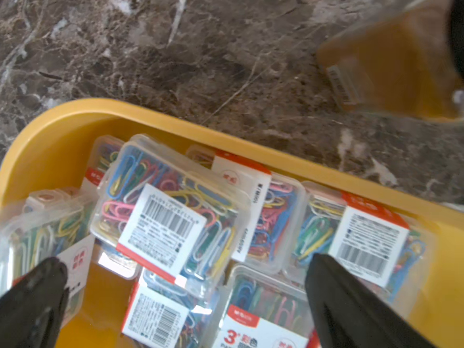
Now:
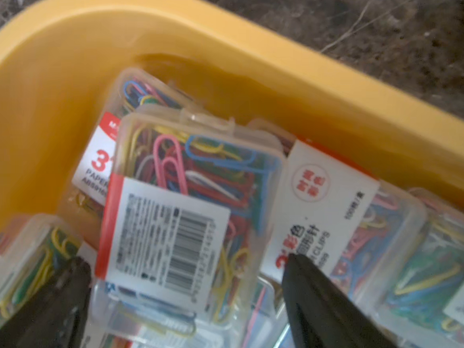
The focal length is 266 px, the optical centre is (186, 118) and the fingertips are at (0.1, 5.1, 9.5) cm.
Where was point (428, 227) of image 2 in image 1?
[309, 205]
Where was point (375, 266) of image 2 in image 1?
[283, 235]
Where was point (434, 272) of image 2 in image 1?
[319, 236]
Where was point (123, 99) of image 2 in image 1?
[99, 156]
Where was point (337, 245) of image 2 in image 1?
[252, 222]
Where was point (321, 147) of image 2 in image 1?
[232, 157]
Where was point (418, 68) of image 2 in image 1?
[295, 100]
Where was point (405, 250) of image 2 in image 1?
[298, 221]
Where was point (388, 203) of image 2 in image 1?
[283, 188]
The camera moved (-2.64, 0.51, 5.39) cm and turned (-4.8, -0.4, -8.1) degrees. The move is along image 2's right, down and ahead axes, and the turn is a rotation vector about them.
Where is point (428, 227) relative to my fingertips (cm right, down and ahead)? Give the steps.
Same point in image 1: (309, 205)
Lens distortion: small
With the camera's turn undone = (309, 205) rotated by (4.8, 0.4, 8.1) degrees = (296, 197)
Shift in x = 296 - 428 = -132 px
Pixels from centre = 296 - 186 = 110 px
Depth = (focal length · move right - pixels from centre · move ahead) / shift = (266 · (-2.64) - 110 · 5.39) / (-132) = (-702.24 - 592.9) / (-132) = -1295.14 / (-132) = 9.8 cm
Right of the camera ≈ 9.0 cm
Down from the camera ≈ 3.8 cm
From the fingertips = (right, down, depth) - fingertips = (9.0, 3.8, 9.8) - (0.1, 5.1, 9.5) = (8.9, -1.3, 0.3) cm
Between the fingers? no
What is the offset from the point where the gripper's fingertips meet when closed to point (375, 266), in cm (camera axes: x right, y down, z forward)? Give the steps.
Same point in image 1: (283, 235)
Lens distortion: small
With the camera's turn undone = (283, 235) rotated by (4.8, 0.4, 8.1) degrees = (266, 222)
Shift in x = 266 - 375 = -109 px
Pixels from centre = 266 - 186 = 80 px
Depth = (focal length · move right - pixels from centre · move ahead) / shift = (266 · (-2.64) - 80 · 5.39) / (-109) = (-702.24 - 431.2) / (-109) = -1133.44 / (-109) = 10.4 cm
Right of the camera ≈ 7.4 cm
Down from the camera ≈ 5.4 cm
From the fingertips = (right, down, depth) - fingertips = (7.4, 5.4, 10.4) - (0.1, 5.1, 9.5) = (7.3, 0.3, 0.9) cm
Between the fingers? no
